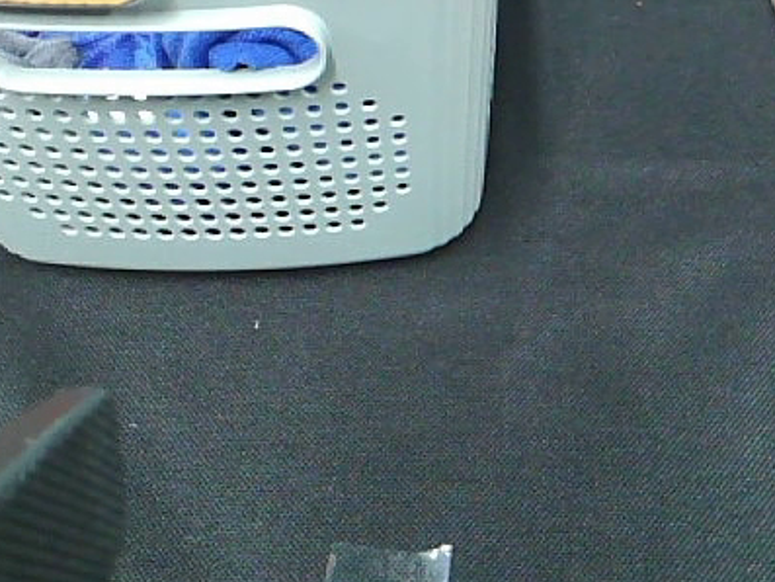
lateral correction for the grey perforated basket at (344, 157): Left
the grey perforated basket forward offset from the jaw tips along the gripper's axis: 0.256 metres
